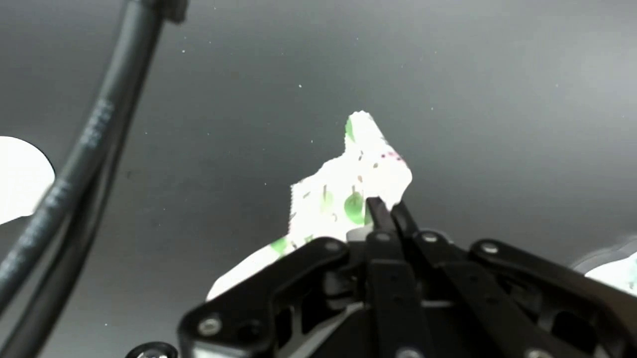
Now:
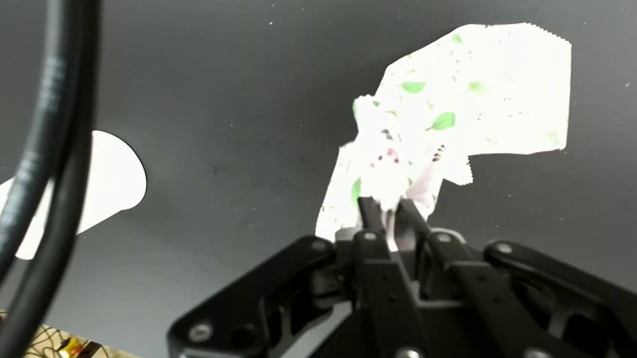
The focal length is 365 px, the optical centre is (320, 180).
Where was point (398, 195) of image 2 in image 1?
moved
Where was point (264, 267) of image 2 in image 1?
on the gripper
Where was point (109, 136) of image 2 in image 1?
[19, 141]
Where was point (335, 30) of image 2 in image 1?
[238, 60]
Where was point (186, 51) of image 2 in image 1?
[108, 67]
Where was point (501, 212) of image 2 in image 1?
hidden
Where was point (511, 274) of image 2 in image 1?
on the gripper
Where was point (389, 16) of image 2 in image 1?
[279, 53]
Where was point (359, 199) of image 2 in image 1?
moved
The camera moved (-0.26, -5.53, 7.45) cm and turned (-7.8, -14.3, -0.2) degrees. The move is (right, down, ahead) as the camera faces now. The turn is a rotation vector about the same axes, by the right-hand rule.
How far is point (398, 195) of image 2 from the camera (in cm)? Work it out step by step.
Same point in image 1: it moved, so can't triangulate
Depth by eye ~ 16.8 cm
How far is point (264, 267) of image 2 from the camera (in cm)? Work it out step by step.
Same point in image 1: it moves with the camera, so can't triangulate
Depth by eye ~ 10.8 cm
